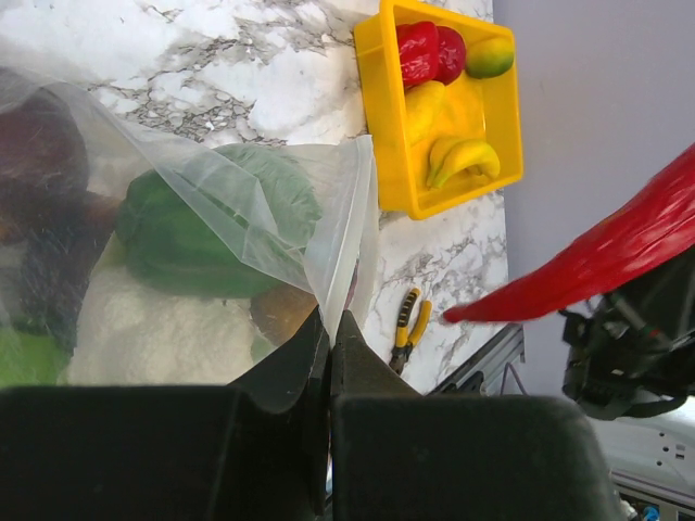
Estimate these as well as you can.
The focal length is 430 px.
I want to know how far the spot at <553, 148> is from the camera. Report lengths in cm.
Estimated at 80.4 centimetres.

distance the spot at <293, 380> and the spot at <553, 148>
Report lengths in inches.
Close to 33.8 inches.

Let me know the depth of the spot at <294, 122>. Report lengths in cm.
Somewhere near 43.3 centimetres.

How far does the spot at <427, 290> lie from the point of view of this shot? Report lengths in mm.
That's 643 millimetres.

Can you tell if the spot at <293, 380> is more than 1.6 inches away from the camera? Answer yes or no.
yes

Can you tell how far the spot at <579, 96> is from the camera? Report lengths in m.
It's 0.759 metres away.

